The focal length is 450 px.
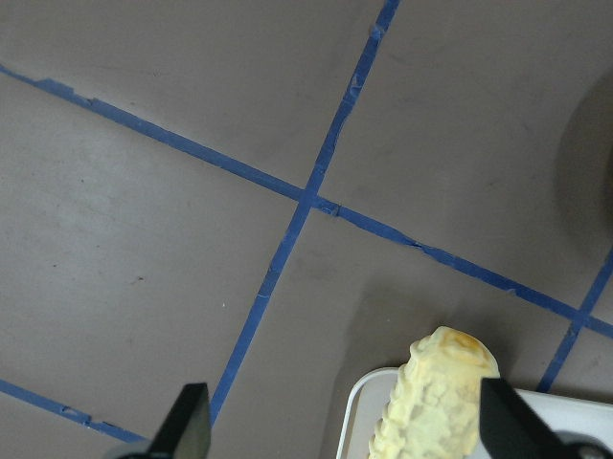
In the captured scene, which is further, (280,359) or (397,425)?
(280,359)

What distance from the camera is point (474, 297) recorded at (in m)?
0.35

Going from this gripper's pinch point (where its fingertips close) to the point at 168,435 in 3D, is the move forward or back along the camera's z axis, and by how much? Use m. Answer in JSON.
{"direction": "back", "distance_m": 0.047}

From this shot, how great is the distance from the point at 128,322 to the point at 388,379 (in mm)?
210

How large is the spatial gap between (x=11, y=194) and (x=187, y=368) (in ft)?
0.62

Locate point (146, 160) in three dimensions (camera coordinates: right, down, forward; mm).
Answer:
(-122, -52, 334)

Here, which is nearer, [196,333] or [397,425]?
[397,425]

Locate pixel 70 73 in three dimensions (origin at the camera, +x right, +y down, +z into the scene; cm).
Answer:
(-17.4, -11.5, 32.5)

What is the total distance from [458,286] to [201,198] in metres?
0.21

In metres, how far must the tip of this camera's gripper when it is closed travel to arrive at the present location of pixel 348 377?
0.21

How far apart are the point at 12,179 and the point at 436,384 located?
0.34 m

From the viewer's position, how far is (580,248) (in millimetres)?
344

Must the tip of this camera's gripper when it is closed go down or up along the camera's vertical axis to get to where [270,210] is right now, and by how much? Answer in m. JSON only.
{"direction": "up", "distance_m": 0.072}

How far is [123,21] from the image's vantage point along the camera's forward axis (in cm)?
32.0

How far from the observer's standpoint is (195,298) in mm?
348

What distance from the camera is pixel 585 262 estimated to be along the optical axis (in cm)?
34.6

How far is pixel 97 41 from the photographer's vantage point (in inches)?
12.68

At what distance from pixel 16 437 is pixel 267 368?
8.50 inches

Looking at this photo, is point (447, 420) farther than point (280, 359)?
No

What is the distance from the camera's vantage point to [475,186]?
1.107ft

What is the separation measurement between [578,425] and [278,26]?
393 millimetres

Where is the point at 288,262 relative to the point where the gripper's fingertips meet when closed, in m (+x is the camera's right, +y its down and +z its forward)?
(-0.027, -0.032, 0.185)

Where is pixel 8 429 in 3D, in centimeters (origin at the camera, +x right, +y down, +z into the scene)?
(-24.7, 16.5, 36.2)

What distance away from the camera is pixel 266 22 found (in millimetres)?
321

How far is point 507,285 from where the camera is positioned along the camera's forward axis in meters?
0.35
